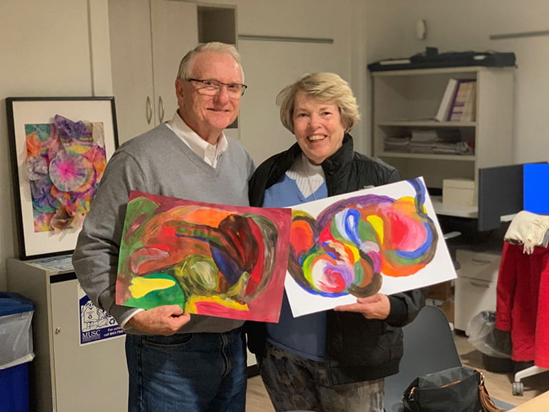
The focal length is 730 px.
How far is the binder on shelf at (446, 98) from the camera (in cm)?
470.7
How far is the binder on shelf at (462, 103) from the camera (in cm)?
466.0
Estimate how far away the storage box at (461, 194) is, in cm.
464.5
